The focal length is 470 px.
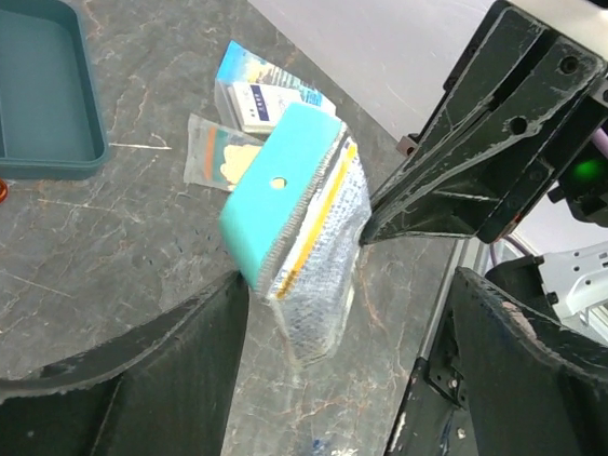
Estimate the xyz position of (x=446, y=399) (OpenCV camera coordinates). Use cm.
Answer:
(16.8, 20.1, 53.6)

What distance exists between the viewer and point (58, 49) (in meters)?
0.508

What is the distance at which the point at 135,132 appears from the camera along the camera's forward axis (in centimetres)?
50.8

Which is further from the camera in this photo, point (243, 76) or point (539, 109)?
point (243, 76)

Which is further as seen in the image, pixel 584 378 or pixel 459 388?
pixel 459 388

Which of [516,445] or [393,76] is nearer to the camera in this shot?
[516,445]

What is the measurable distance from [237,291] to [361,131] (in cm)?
63.7

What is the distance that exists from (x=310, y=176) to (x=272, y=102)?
1.605 ft

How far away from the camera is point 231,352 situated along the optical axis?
12.8 cm

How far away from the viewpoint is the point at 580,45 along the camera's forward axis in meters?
0.178

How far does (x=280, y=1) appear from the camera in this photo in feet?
2.505

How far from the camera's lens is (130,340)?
93 millimetres

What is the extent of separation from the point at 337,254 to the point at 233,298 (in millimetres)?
35

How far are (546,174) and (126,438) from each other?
0.204 metres

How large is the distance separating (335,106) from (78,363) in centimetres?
68.7

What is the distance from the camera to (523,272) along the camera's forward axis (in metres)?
0.506

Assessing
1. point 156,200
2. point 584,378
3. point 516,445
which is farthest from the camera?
point 156,200

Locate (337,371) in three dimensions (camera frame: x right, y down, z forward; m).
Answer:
(0.036, 0.148, 0.485)

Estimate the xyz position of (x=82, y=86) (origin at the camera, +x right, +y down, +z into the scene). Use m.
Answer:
(-0.223, -0.144, 0.495)

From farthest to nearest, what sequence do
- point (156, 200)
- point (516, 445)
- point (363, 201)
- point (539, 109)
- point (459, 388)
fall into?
point (459, 388) → point (156, 200) → point (539, 109) → point (363, 201) → point (516, 445)

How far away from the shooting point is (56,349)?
14.54 inches

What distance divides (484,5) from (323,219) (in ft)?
2.084

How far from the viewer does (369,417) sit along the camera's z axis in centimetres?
47.5
